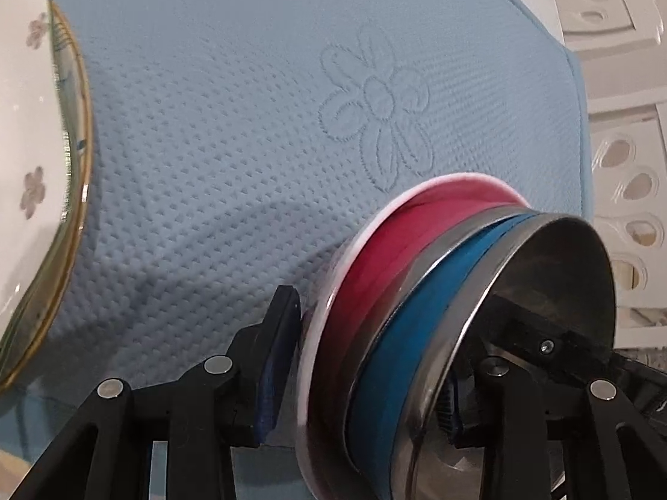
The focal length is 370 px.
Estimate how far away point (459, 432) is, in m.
0.065
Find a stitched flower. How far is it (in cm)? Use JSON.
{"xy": [378, 98], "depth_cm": 22.2}
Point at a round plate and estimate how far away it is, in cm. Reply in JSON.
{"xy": [318, 444], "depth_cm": 9.9}
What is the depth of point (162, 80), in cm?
15.3
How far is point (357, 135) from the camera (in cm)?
20.9
